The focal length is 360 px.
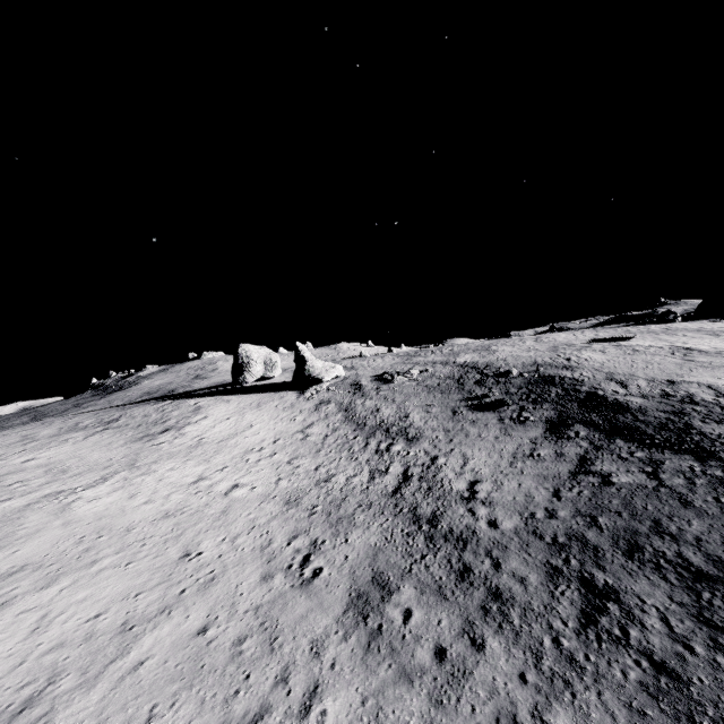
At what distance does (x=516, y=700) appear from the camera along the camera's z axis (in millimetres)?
7996

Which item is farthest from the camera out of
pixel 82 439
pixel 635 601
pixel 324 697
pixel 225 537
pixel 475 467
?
pixel 82 439

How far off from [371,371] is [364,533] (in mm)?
35223

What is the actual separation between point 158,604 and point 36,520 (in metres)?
12.1

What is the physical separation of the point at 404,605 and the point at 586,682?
5.24m

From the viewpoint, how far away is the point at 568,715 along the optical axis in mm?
7496

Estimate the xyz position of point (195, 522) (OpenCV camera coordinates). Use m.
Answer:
(-9.02, 8.66, 19.58)

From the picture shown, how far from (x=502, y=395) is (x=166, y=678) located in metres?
31.7

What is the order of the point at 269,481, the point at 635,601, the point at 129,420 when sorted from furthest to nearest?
the point at 129,420
the point at 269,481
the point at 635,601

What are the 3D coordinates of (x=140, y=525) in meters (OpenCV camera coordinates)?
(-11.75, 8.69, 19.23)

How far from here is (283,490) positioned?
23203mm

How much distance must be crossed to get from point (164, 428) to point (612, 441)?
3785 centimetres

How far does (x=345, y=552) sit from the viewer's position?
1570cm

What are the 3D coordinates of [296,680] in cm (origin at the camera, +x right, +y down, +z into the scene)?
(-168, 823, 936)

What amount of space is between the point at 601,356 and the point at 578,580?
115 ft

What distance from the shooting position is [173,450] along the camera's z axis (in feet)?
99.8

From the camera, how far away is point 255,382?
56.0 m

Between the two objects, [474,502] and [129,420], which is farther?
[129,420]

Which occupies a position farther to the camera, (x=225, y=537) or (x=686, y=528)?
(x=225, y=537)

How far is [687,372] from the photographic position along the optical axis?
30844 mm

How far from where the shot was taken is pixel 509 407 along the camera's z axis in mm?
31547

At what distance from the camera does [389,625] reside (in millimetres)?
11023

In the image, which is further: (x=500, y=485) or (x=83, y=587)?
(x=500, y=485)
